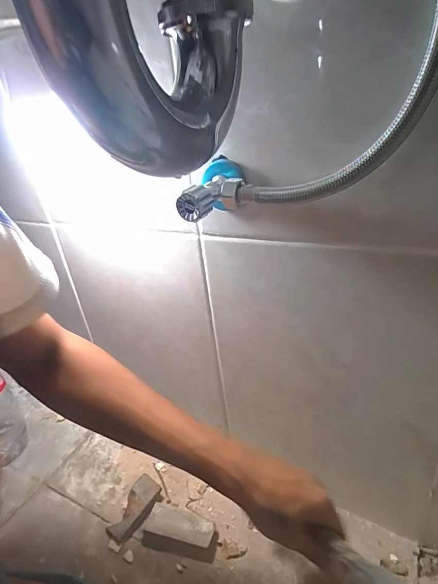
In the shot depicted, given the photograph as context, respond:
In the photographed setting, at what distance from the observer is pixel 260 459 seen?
346 mm

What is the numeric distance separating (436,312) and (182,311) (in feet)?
0.89

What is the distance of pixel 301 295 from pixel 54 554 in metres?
0.46

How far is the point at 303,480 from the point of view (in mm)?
344

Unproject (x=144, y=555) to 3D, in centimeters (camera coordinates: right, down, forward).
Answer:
(-9.3, 32.9, 42.5)

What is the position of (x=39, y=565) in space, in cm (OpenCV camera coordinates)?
(-22.6, 34.5, 43.0)

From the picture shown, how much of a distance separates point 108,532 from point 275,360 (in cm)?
32.3

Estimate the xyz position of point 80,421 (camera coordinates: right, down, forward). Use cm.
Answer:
(-14.5, 13.5, 35.8)

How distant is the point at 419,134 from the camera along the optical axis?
22.5 cm

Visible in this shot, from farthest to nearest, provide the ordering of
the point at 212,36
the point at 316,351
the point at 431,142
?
1. the point at 316,351
2. the point at 431,142
3. the point at 212,36

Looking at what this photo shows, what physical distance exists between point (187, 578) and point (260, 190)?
0.44 metres

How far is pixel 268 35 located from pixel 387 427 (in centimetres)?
37.2

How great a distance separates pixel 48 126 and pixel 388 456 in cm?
52.0

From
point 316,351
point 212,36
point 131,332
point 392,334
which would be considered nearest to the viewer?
point 212,36

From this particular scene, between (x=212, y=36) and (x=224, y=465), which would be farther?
(x=224, y=465)

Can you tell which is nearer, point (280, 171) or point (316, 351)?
point (280, 171)

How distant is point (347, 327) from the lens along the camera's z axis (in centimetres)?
32.6

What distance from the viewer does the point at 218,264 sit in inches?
14.54

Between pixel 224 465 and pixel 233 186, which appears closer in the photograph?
pixel 233 186

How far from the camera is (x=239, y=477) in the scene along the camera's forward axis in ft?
1.05

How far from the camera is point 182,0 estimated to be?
0.480 feet

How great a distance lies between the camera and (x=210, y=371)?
46.2 centimetres

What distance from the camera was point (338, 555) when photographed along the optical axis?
1.034ft
